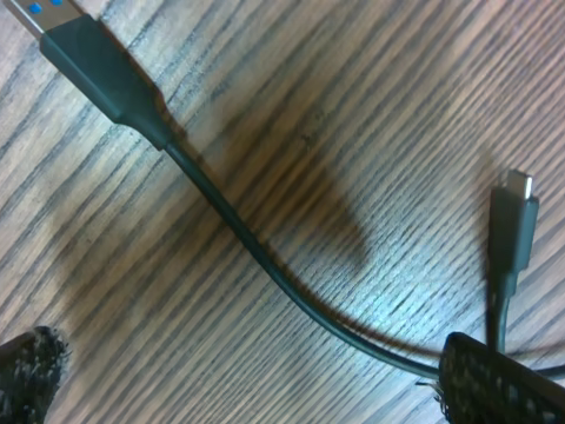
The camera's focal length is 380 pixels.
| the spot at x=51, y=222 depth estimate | 10.8 cm. |
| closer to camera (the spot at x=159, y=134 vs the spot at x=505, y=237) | The spot at x=159, y=134. |
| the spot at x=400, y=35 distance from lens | 10.6 cm. |
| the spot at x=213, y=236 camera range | 11.6 cm. |
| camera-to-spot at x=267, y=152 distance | 11.0 cm. |
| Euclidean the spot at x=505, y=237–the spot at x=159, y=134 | 10.8 cm. |
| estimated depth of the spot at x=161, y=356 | 12.5 cm. |
